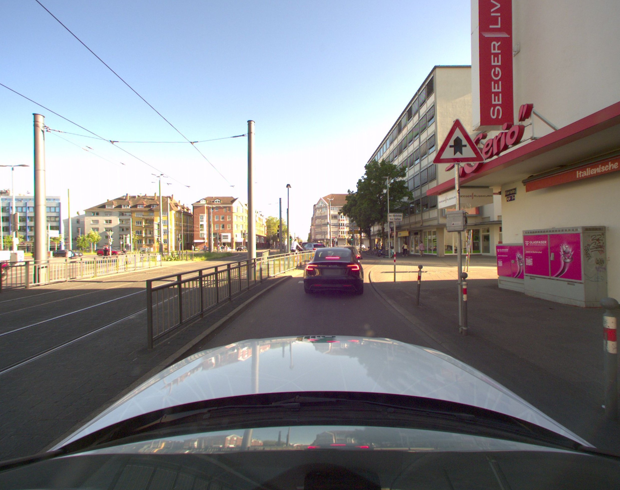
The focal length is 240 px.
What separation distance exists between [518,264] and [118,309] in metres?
10.5

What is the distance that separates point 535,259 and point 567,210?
135cm

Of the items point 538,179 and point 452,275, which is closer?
point 538,179

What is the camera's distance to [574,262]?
5.29m

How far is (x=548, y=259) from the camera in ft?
19.2

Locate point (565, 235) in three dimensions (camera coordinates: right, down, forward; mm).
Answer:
(5794, -221, 5425)

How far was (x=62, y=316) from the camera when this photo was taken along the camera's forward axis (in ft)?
17.5

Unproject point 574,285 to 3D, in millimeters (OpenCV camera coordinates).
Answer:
(5812, 879, 5262)

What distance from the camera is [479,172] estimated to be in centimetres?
656

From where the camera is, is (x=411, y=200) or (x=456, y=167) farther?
(x=411, y=200)

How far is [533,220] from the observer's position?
679 cm

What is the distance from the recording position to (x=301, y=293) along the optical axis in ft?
23.6

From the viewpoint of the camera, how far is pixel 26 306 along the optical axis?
6178mm

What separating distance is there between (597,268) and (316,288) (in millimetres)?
6352

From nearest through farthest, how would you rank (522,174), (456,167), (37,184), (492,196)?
1. (456,167)
2. (522,174)
3. (492,196)
4. (37,184)

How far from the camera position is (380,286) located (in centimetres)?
844

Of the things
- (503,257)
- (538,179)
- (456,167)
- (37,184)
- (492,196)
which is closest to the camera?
(456,167)

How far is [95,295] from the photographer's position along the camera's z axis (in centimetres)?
715

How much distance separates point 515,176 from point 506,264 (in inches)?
101

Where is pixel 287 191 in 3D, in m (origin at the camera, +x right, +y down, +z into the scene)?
(-1.17, -2.85, 13.07)

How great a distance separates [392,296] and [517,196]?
4.91m

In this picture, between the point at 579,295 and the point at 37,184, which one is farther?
the point at 37,184

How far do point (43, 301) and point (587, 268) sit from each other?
43.9 ft
